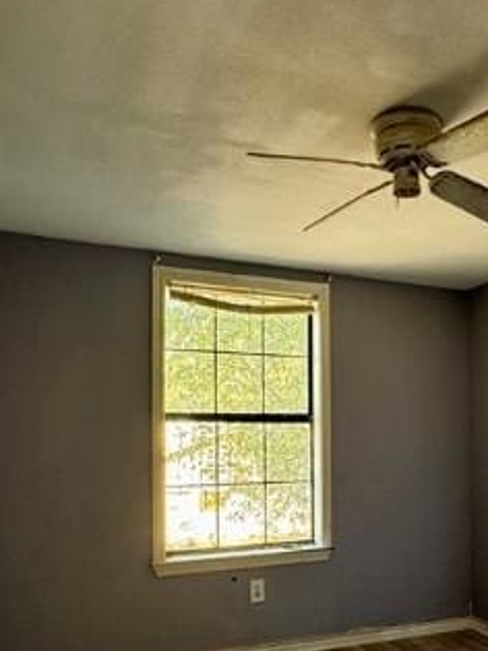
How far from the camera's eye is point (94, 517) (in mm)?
3482

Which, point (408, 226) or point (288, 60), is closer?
point (288, 60)

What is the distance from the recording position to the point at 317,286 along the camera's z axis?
13.4 feet

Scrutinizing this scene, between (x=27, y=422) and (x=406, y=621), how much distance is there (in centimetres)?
259

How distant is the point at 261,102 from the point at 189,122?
0.96 ft

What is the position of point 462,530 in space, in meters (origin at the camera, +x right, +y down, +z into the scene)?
(1.51, 1.43, 4.09)

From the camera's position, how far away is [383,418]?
409cm

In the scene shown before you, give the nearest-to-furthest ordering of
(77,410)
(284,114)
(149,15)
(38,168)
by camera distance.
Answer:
(149,15), (284,114), (38,168), (77,410)

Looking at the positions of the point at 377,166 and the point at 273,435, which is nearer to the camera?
the point at 377,166

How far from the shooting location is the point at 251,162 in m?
2.64

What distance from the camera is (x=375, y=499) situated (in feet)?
13.0

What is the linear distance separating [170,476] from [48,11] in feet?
8.05

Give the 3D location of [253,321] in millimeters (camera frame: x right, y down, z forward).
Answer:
(89, 16, 4042)

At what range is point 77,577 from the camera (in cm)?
339

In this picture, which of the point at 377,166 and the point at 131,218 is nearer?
the point at 377,166

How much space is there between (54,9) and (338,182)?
1.26m

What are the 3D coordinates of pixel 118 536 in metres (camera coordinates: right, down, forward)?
(-0.66, 1.17, 3.49)

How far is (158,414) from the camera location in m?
3.68

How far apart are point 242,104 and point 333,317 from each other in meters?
2.08

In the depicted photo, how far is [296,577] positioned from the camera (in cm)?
370

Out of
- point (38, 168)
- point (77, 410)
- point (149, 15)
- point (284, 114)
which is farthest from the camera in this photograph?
point (77, 410)

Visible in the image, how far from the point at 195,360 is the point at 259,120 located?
1.84m

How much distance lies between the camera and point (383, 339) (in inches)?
165
